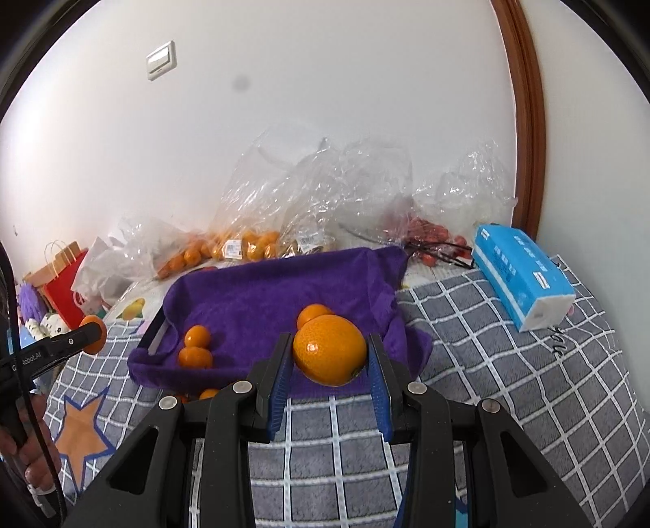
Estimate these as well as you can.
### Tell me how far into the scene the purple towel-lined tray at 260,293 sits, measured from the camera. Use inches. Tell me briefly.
Its depth is about 14.6 in.

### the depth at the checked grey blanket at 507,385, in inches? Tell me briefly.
I'd estimate 6.8 in.

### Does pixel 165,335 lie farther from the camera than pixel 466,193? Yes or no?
No

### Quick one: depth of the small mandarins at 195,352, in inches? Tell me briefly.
Close to 9.2 in.

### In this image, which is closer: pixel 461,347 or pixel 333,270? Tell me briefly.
Closer: pixel 461,347

